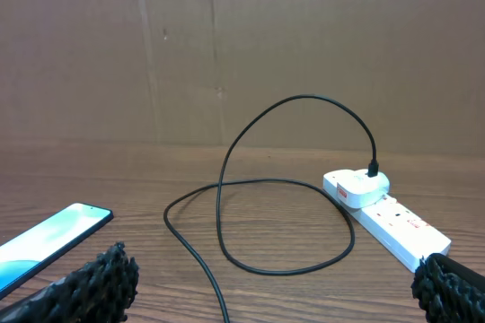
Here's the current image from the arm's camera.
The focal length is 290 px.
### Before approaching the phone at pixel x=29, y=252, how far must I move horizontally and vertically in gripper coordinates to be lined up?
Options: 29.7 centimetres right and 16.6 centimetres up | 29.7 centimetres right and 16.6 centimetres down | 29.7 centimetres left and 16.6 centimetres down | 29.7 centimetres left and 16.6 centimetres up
29.7 centimetres left and 16.6 centimetres down

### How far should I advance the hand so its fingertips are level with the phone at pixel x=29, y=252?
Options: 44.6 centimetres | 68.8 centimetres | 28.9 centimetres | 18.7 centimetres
18.7 centimetres

